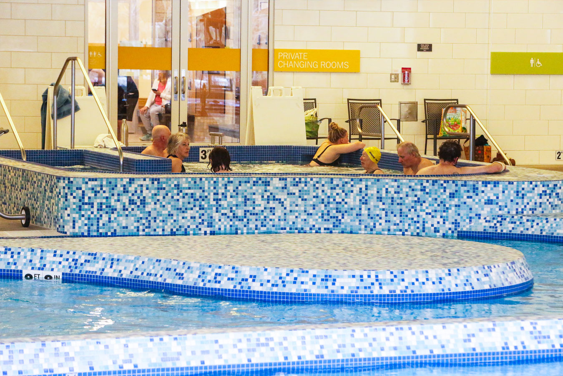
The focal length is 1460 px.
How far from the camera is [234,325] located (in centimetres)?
624

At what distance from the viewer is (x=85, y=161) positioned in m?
14.5

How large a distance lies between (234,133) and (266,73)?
108 centimetres

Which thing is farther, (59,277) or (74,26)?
(74,26)

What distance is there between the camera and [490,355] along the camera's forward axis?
18.9ft

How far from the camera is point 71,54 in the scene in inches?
805

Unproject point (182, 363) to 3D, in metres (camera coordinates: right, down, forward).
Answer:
(-0.36, 0.63, 5.28)

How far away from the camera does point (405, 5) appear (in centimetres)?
2255

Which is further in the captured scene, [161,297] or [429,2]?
[429,2]

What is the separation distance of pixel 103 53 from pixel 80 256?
1363cm

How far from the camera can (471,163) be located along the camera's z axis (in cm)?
1367

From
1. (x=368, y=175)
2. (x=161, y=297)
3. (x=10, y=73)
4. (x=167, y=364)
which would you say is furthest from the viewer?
(x=10, y=73)

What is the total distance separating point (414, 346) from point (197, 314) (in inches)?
51.2

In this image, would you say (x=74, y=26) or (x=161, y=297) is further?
(x=74, y=26)

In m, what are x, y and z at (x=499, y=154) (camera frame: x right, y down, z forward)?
(2.57, -0.39, 17.25)

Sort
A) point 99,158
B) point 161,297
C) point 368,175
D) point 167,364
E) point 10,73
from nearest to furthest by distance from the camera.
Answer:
1. point 167,364
2. point 161,297
3. point 368,175
4. point 99,158
5. point 10,73

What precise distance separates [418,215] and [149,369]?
5.49 metres

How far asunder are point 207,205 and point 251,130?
8.75 m

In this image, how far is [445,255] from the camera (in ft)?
25.4

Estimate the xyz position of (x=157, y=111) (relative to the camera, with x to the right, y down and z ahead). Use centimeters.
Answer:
(-189, -116, 2219)

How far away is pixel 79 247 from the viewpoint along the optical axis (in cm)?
819

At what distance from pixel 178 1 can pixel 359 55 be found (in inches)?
114

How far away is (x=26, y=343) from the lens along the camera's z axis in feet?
16.4
